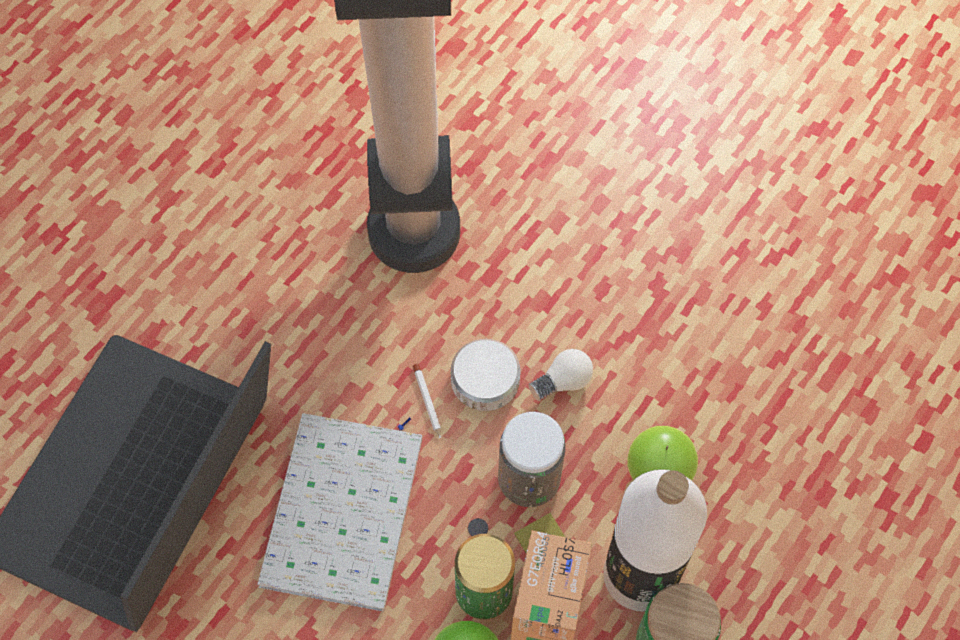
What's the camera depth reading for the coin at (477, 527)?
~1.77 m.
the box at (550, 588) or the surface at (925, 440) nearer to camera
The box at (550, 588).
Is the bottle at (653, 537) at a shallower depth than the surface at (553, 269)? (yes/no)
Yes.
